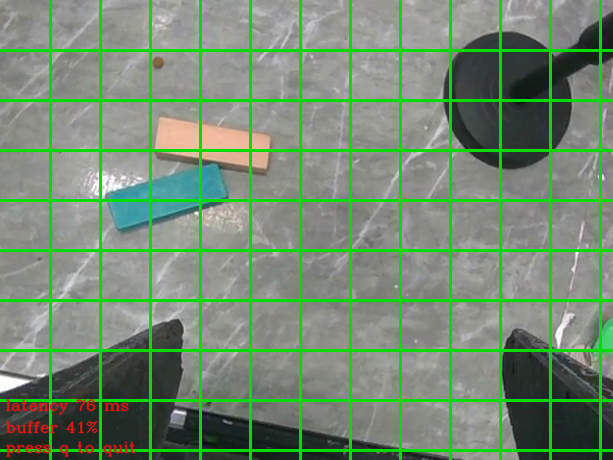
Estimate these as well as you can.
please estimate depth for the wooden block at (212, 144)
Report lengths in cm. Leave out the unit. 37.7
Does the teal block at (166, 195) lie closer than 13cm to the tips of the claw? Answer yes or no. No.
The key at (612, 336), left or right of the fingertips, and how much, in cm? right by 20.8
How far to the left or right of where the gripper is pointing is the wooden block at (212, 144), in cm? left by 9.9
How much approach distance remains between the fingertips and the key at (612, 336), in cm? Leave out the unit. 16.5
